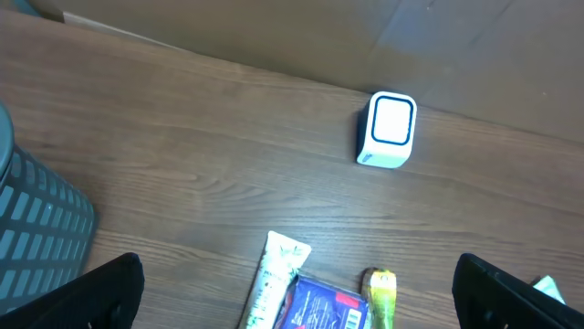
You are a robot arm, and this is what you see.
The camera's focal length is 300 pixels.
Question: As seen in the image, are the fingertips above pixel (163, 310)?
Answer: Yes.

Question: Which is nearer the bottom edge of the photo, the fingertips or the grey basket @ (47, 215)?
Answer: The fingertips.

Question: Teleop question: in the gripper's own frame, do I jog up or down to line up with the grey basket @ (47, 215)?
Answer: Down.

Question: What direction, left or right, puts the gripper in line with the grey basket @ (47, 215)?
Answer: Left.

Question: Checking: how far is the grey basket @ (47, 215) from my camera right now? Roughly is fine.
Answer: Approximately 334 mm.

